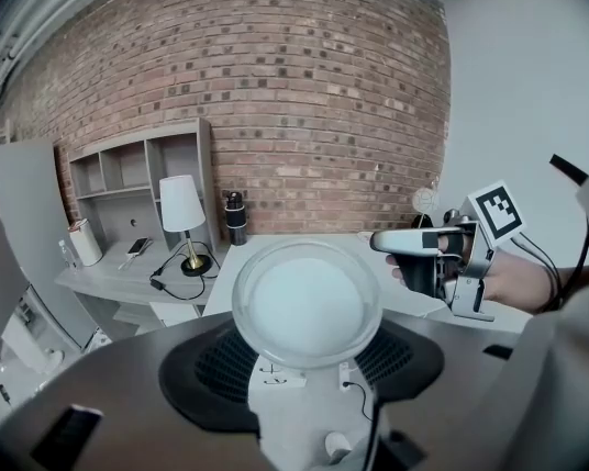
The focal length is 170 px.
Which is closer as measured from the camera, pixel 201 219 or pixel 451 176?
pixel 201 219

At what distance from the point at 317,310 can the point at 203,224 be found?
90.1 centimetres

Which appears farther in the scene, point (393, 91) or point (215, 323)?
point (393, 91)

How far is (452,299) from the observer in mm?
152

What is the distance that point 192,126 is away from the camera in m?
0.548

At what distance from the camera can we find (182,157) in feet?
2.185

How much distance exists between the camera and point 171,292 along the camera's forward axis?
52.4 centimetres

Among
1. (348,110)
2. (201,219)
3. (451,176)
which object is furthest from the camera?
(451,176)

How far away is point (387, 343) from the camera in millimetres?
62

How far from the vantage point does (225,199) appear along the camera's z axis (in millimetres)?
799

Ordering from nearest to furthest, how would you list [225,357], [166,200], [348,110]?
[225,357] → [166,200] → [348,110]

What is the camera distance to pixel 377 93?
613 mm

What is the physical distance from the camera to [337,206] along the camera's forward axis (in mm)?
882

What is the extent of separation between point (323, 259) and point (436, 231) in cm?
15.6

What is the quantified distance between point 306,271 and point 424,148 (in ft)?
3.814

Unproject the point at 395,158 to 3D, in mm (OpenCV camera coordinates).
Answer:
(560, -430, 779)

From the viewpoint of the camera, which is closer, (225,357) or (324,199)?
(225,357)

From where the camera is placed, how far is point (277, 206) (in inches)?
33.42

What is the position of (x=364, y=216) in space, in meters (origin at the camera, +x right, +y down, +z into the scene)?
(0.413, -0.110, 0.927)

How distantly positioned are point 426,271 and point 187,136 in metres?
0.958

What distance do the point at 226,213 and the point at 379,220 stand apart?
86.5cm

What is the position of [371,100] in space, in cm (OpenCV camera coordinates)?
(38.0, -67.6, 63.1)

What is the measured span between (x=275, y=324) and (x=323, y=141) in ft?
2.714
